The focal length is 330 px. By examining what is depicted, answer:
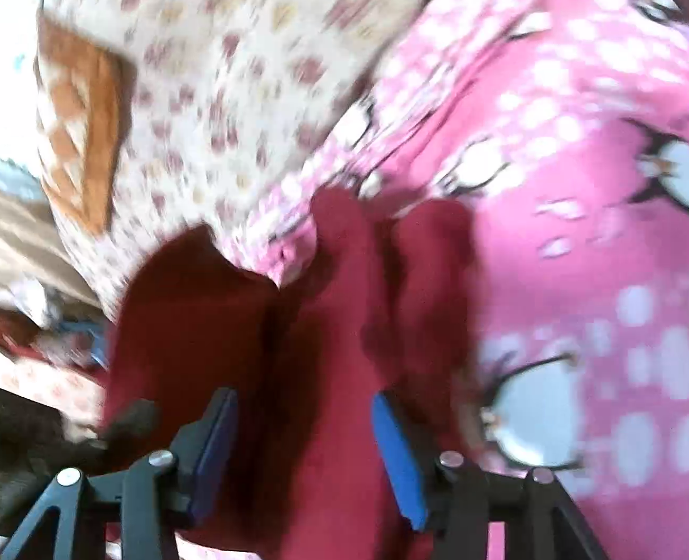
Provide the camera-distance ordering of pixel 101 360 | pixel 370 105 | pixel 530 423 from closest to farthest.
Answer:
pixel 530 423, pixel 370 105, pixel 101 360

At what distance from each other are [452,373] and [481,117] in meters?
0.15

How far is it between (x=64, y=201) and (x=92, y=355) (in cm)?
77.1

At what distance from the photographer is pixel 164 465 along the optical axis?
63 mm

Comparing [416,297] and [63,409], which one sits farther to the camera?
[63,409]

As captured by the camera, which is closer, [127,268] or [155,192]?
[155,192]

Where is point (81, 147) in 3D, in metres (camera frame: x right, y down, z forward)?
(-0.373, -0.211, 0.328)

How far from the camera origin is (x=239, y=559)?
236mm

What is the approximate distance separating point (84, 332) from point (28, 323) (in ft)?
1.02

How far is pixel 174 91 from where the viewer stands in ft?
0.95

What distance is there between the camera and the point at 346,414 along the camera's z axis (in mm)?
129

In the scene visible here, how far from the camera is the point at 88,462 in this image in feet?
0.33

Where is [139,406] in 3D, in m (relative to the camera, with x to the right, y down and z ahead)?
(-0.096, 0.059, 0.122)

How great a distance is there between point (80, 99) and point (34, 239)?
2.342 ft

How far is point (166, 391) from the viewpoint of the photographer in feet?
0.45

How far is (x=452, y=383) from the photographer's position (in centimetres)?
12.2

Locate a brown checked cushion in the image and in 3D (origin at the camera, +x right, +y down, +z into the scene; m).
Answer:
(77, 126), at (-0.355, -0.231, 0.298)

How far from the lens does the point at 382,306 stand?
0.461ft
